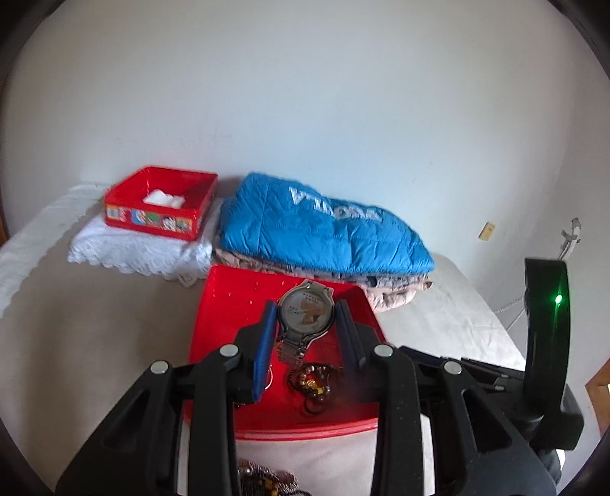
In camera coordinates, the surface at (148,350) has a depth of 23.6 cm.
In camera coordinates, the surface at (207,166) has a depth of 57.5 cm.
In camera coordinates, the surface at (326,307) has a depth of 11.4 cm.
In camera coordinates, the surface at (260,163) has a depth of 59.8 cm.
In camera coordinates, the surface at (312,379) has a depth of 27.7 cm.
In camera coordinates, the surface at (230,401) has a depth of 5.6 cm.
